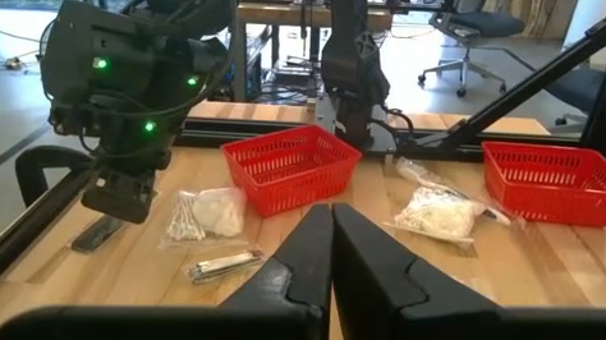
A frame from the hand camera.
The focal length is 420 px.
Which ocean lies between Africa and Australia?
The Indian Ocean lies between Africa and Australia.
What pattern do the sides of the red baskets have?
Their sides are covered with rows of small slots.
What distance is the white packet at [206, 212] from the camera at?
48.1 cm
Where along the depth axis is point [528, 160], counting from the camera?
58.5 cm
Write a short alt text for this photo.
A robot workspace with red plastic baskets and clear bags of white items on a wooden table.
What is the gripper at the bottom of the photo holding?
Nothing that can be seen.
closer to camera: point [584, 252] or point [288, 271]?
Point [288, 271]
